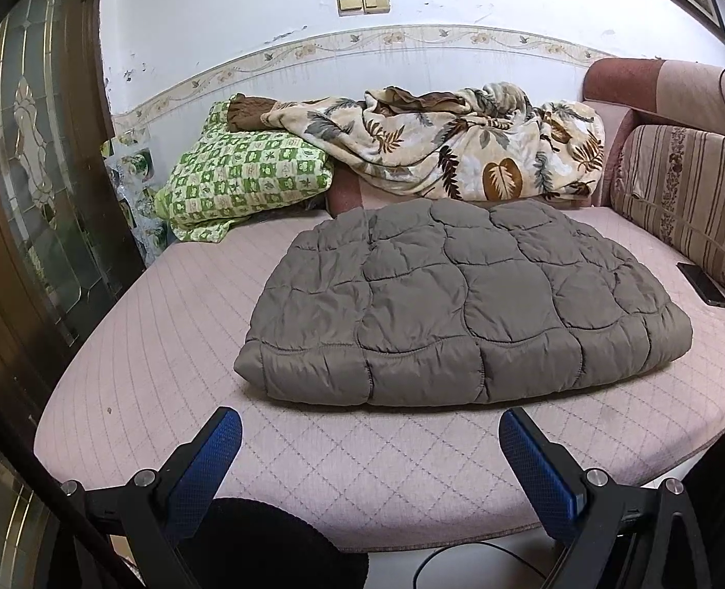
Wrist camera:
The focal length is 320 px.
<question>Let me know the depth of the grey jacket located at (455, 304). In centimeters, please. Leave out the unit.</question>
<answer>28</answer>
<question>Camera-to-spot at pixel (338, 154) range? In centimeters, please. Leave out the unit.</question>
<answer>73</answer>
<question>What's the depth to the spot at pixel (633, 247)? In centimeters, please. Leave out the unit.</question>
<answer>53</answer>
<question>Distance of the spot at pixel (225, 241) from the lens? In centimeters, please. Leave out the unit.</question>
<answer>78</answer>
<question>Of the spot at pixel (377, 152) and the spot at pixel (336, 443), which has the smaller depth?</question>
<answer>spot at pixel (336, 443)</answer>
